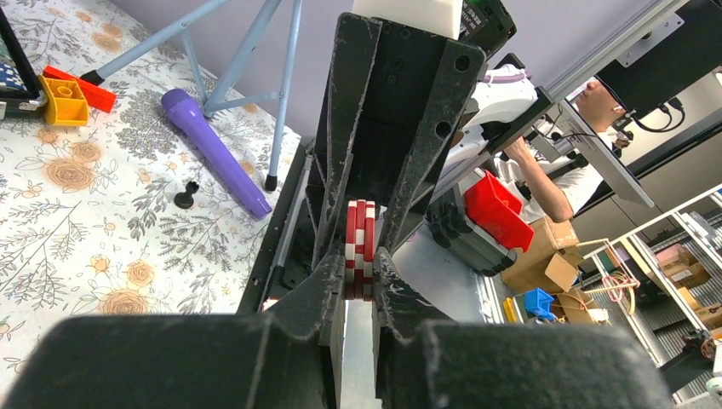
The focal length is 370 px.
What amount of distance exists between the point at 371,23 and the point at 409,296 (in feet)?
0.452

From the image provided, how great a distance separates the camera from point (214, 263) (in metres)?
0.463

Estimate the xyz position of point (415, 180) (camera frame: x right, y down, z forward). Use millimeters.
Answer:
(25, -13, 173)

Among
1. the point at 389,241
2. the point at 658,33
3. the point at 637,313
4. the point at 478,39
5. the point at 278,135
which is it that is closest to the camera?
the point at 389,241

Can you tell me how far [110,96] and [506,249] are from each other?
0.847 m

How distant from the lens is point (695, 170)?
2.836 metres

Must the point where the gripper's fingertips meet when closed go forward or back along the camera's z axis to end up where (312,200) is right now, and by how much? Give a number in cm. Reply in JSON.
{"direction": "forward", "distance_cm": 6.2}

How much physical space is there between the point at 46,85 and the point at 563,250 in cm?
323.6

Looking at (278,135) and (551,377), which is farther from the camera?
(278,135)

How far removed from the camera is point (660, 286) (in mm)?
3025

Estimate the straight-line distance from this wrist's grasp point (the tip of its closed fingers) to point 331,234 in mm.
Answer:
20

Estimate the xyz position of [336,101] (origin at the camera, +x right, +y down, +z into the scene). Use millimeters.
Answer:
(-13, -52, 179)

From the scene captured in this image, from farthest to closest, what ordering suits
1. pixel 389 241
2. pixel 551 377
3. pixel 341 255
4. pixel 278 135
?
pixel 278 135
pixel 389 241
pixel 341 255
pixel 551 377

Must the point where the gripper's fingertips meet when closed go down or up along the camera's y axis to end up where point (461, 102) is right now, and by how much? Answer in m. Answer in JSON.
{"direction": "up", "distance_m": 0.071}

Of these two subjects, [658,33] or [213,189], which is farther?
[658,33]

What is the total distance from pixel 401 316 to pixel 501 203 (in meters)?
0.821

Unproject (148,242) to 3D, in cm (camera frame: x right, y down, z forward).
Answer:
(-25.0, 4.0, 42.3)

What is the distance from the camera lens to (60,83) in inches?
16.72

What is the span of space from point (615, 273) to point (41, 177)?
3.953 metres

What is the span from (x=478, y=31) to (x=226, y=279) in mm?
391

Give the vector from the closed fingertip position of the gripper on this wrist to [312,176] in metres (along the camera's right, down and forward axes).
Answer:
(-0.029, -0.038, 0.076)

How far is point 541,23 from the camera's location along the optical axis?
63.2cm

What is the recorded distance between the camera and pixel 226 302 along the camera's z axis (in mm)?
444

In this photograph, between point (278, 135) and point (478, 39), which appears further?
point (278, 135)

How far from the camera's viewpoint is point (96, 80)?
0.486 metres

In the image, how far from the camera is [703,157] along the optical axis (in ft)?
9.093

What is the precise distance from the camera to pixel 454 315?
75.6 centimetres
